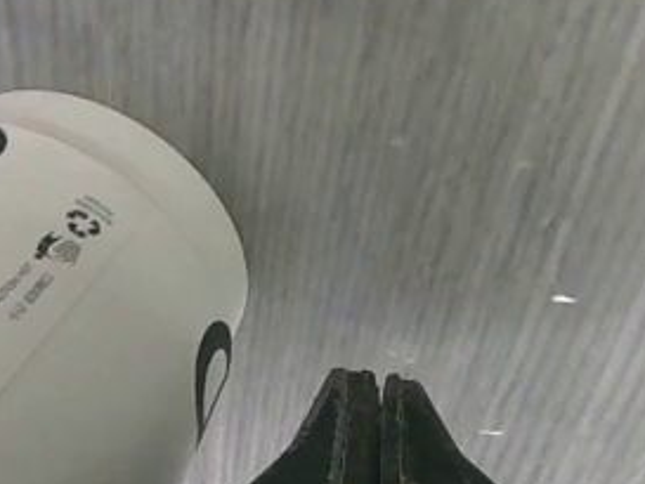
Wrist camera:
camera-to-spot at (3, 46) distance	14.9 cm
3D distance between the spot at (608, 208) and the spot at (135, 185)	6.8 cm
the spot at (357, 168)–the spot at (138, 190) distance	3.2 cm
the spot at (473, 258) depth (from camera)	14.4 cm
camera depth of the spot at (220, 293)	14.2 cm
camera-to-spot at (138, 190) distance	13.5 cm
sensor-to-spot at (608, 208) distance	13.2 cm
